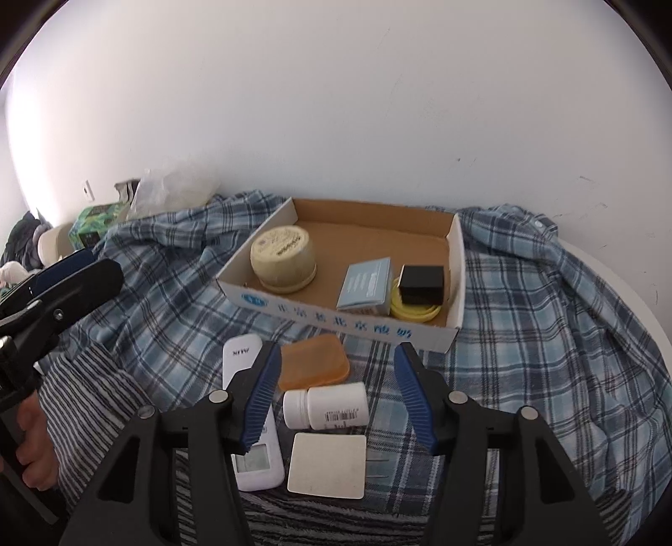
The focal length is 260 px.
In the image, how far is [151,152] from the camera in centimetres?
44.2

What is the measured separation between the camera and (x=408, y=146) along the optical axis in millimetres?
342

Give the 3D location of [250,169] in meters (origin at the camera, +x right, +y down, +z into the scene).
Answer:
(-0.159, -0.208, 0.434)

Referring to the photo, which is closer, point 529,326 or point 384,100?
point 529,326

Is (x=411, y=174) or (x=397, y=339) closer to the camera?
(x=397, y=339)

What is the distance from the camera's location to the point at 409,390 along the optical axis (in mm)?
91

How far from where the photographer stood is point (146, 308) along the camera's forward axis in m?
0.278

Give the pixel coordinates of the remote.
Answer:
(264, 442)

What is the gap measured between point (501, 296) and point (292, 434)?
25.1cm

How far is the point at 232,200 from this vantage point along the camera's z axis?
1.436 feet

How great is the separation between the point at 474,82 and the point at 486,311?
1.022 feet

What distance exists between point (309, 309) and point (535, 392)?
0.219m

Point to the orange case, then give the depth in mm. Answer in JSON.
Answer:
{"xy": [314, 366], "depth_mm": 195}

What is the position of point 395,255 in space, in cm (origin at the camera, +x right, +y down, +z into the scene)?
(7.4, -3.1, 31.0)

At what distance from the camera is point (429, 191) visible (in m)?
0.381

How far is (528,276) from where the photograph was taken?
25.8cm

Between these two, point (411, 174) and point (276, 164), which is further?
point (276, 164)

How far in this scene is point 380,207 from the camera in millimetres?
331

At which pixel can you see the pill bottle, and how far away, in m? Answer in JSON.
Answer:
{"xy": [326, 405], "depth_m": 0.158}

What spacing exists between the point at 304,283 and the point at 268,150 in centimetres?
27.3
